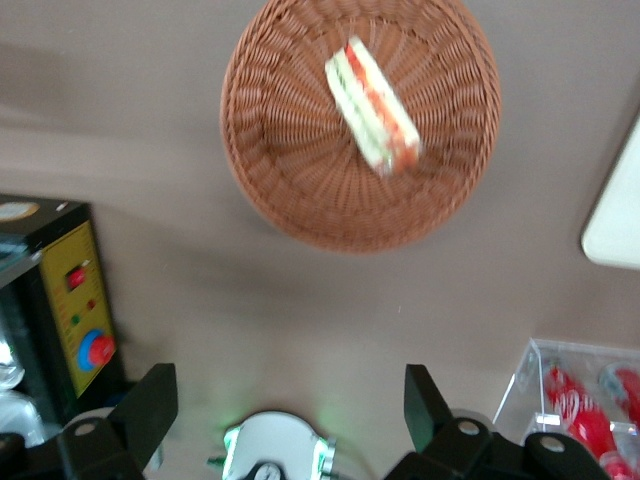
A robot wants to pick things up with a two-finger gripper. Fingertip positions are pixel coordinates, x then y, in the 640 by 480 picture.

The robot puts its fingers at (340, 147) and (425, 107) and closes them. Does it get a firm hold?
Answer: Yes

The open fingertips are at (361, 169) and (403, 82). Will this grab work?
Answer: No

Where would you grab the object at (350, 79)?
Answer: [[339, 148], [423, 101]]

